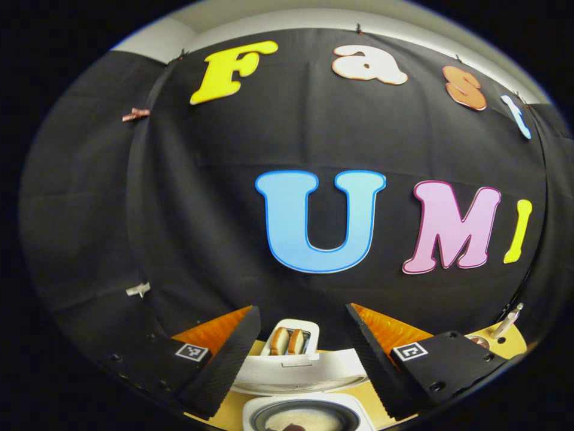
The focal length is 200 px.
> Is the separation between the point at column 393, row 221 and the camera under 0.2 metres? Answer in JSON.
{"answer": false}
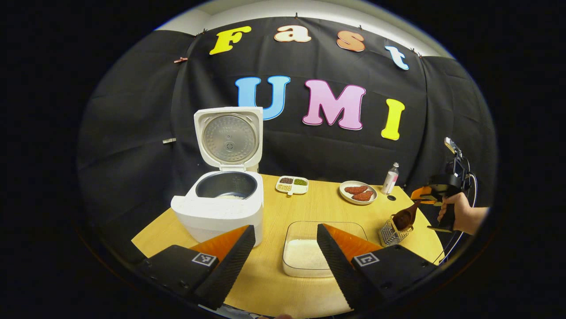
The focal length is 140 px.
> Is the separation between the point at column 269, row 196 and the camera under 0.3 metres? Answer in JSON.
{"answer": false}
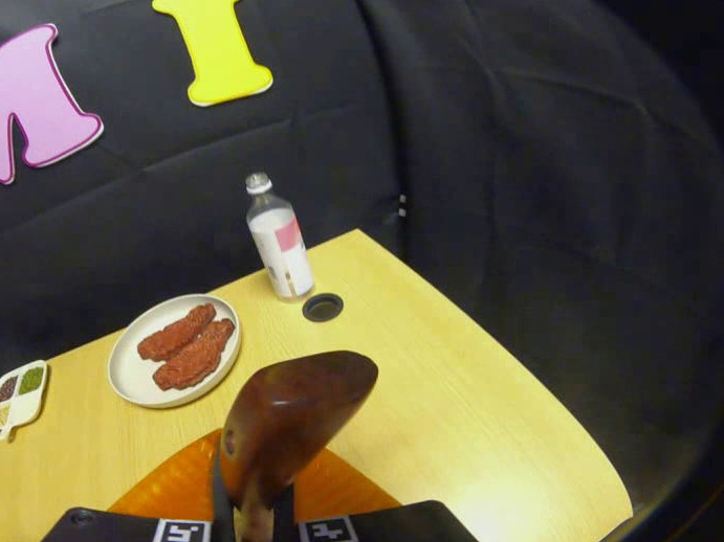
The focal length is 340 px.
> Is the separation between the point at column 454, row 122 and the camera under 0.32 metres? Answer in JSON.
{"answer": false}
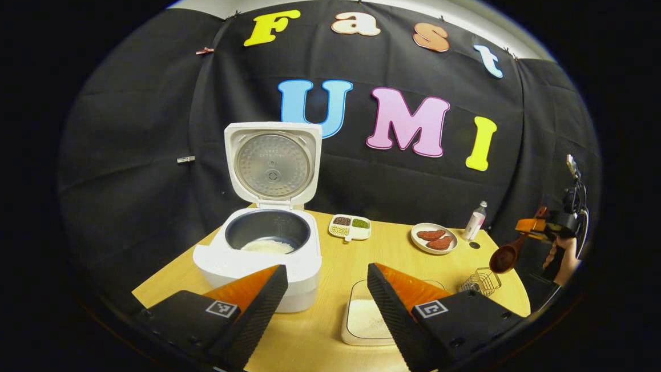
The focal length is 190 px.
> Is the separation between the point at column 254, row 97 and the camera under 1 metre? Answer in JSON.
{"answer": true}
